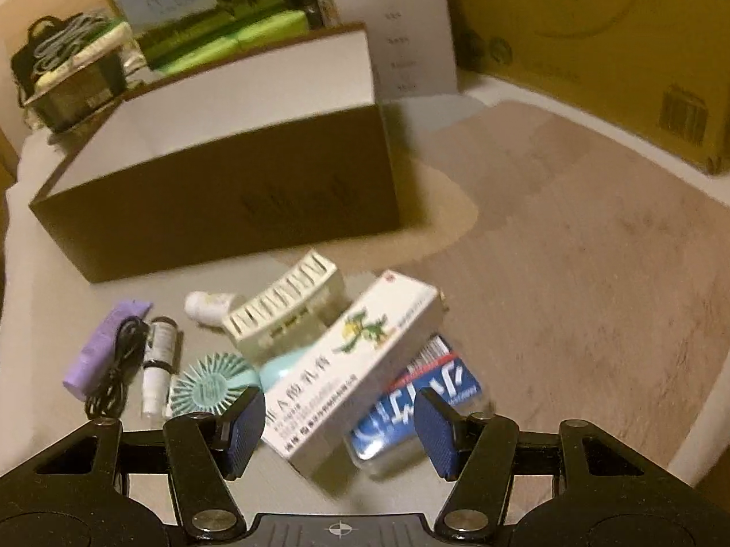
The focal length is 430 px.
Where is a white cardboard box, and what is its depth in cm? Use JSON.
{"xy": [339, 379], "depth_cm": 21.9}
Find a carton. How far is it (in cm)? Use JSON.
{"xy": [626, 9], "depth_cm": 28.3}
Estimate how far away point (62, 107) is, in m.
0.581
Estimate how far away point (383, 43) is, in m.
0.463
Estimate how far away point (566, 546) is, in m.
0.047
